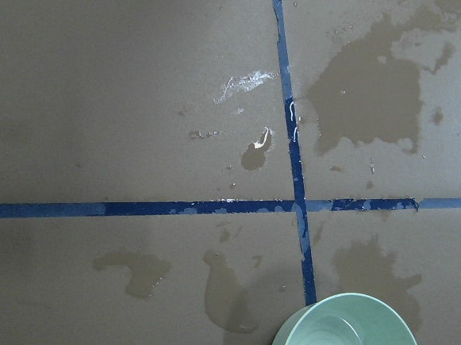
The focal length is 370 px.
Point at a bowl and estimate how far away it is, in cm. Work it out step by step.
Location: (349, 332)
Edge pixels: (278, 332), (410, 332)
Apparent size = 410 − 278 = 132 px
Physical size ≈ 10.0 cm
Distance from the camera = focal length × physical size ÷ apparent size = 370 × 10.0 ÷ 132 = 28.0 cm
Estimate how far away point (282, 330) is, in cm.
27.1
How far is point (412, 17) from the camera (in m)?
0.41
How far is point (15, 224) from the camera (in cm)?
25.0
